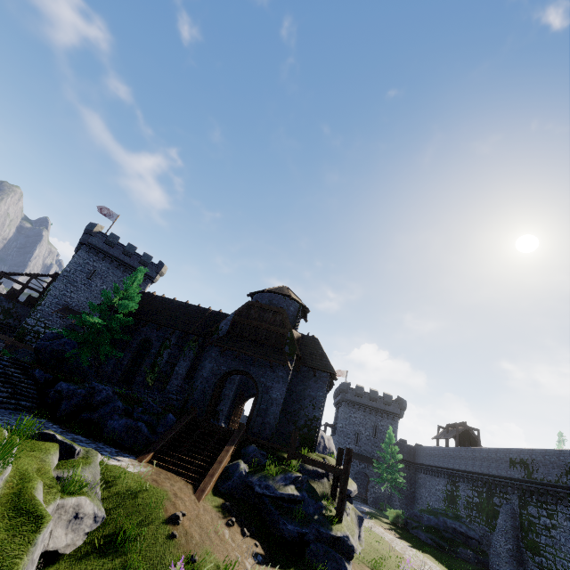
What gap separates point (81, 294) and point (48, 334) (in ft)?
60.9

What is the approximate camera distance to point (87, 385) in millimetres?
17109

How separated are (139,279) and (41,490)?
66.4ft

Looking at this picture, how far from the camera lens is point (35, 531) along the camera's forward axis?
507cm

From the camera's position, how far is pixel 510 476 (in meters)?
27.2

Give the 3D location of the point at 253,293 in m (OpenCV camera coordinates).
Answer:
(-3.11, 0.83, 28.00)

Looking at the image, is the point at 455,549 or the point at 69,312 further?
the point at 69,312

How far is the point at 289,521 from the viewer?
1216cm

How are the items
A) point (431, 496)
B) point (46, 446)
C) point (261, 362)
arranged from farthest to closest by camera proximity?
1. point (431, 496)
2. point (261, 362)
3. point (46, 446)

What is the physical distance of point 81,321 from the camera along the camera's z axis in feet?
69.7

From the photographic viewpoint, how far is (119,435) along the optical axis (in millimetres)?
13688

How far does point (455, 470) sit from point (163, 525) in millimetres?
41054

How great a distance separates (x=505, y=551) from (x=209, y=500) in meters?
30.2

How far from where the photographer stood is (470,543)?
27.7 metres

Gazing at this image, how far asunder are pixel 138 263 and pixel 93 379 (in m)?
24.1

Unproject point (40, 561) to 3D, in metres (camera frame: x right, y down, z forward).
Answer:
(-5.37, 6.08, 6.26)

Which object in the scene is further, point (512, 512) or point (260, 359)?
point (512, 512)

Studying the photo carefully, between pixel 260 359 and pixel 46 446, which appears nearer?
pixel 46 446

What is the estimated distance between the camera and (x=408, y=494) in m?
47.3

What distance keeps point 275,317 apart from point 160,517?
1430 centimetres

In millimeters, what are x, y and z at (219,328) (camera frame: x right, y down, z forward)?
(-4963, 3275, 21609)

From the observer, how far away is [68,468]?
7.41 m

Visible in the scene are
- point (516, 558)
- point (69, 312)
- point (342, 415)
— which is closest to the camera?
point (516, 558)
